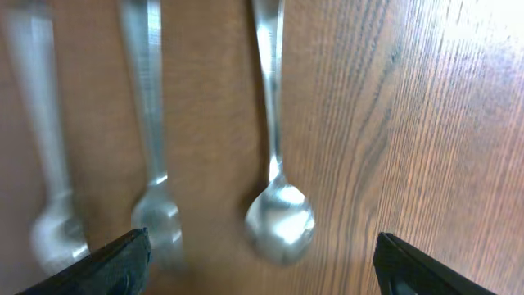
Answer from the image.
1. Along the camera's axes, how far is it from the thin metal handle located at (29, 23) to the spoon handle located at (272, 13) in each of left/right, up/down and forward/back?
Right 13.8 cm, up 0.2 cm, back 0.7 cm.
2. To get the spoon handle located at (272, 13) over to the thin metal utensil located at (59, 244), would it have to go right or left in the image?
Left.
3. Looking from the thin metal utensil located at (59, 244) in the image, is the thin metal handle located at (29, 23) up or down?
Up.
